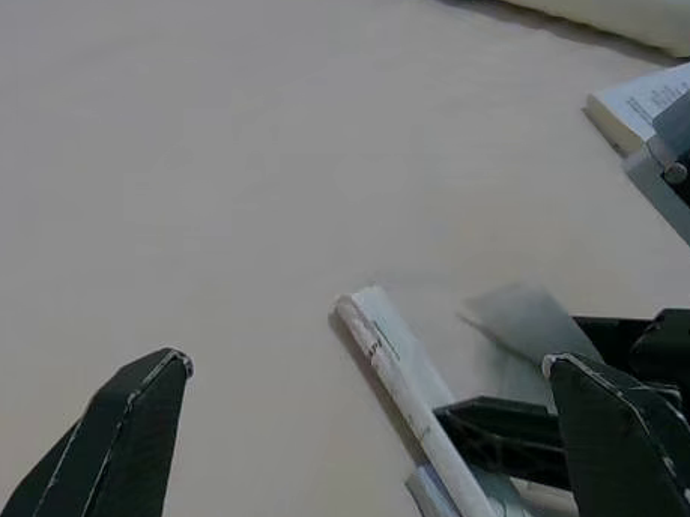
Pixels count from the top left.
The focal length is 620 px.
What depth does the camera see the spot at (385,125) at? 41.0 cm
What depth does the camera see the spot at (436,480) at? 23.3 cm
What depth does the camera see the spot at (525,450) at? 21.1 cm
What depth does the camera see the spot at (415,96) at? 43.8 cm
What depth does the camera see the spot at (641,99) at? 41.3 cm
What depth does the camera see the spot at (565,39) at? 49.9 cm
